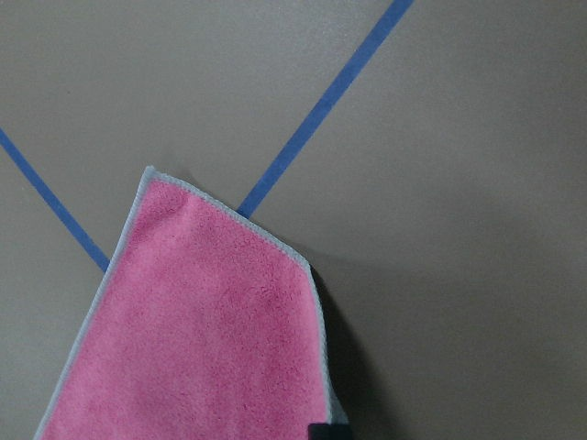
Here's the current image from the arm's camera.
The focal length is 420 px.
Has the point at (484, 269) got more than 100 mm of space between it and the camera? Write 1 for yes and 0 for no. 1
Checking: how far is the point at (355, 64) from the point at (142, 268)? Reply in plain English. I get 198 mm.
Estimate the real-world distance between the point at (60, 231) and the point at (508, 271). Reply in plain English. About 320 mm, straight-line.
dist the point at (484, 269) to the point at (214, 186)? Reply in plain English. Straight line: 173 mm.
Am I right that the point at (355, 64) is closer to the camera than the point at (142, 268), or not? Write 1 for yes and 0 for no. 1
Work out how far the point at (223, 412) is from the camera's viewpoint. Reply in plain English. That's 263 mm.
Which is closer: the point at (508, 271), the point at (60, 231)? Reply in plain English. I'd say the point at (508, 271).
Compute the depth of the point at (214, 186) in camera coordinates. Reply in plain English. Somewhere near 285 mm.
